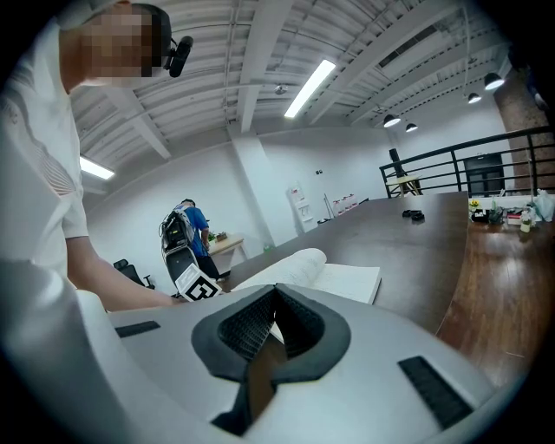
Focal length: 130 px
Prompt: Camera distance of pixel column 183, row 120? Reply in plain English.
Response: In camera coordinates, pixel column 183, row 120 has a depth of 1.70 metres.

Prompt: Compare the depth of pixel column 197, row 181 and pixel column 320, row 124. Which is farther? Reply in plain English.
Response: In this photo, of pixel column 197, row 181 and pixel column 320, row 124, the more distant one is pixel column 320, row 124.

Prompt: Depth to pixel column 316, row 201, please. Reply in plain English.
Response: The distance from the camera to pixel column 316, row 201 comes out to 3.19 metres.

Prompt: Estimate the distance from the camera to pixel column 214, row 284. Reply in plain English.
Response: From where the picture was taken, pixel column 214, row 284 is about 0.26 metres away.

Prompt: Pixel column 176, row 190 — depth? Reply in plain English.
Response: The depth of pixel column 176, row 190 is 2.21 metres.

